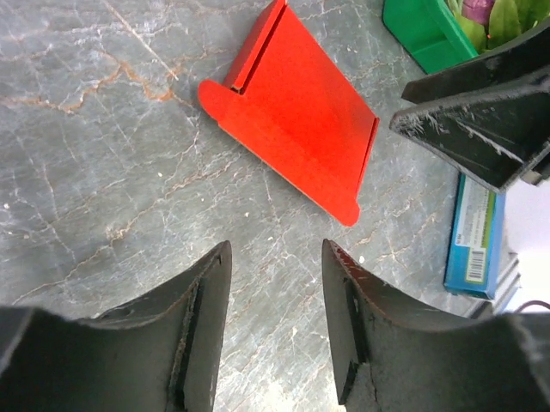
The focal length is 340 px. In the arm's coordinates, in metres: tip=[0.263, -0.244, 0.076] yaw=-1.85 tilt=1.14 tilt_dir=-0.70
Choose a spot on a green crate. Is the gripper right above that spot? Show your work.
Green crate: pixel (424, 26)
Going straight down, the gripper lands at: (199, 249)
Error right in the image: about 0.216 m
Error up in the image: about 0.218 m
Image right, in the arm's axes = (cos(yaw), sin(yaw)) = (cos(-1.85), sin(-1.85)) = (-0.276, -0.961)
Image up, in the arm's axes = (-sin(yaw), cos(yaw)) = (0.961, -0.276)
Move = error right * image right + error up * image up = 0.216 * (-0.276, -0.961) + 0.218 * (0.961, -0.276) = (0.150, -0.268) m
Goal = tip + move = (0.263, -0.244) + (0.150, -0.268) = (0.413, -0.512) m
Length of the move = sqrt(0.150^2 + (-0.268)^2) = 0.307 m
Lined up (within 0.02 m)? 0.307 >= 0.02, so no
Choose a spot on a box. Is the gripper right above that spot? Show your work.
Box: pixel (476, 239)
Going straight down, the gripper lands at: (199, 249)
Error right in the image: about 0.367 m
Error up in the image: about 0.007 m
Image right, in the arm's axes = (cos(yaw), sin(yaw)) = (cos(-1.85), sin(-1.85)) = (-0.276, -0.961)
Image up, in the arm's axes = (-sin(yaw), cos(yaw)) = (0.961, -0.276)
Move = error right * image right + error up * image up = 0.367 * (-0.276, -0.961) + 0.007 * (0.961, -0.276) = (-0.095, -0.355) m
Goal = tip + move = (0.263, -0.244) + (-0.095, -0.355) = (0.168, -0.599) m
Length of the move = sqrt((-0.095)^2 + (-0.355)^2) = 0.367 m
Lined up (within 0.02 m)? 0.367 >= 0.02, so no
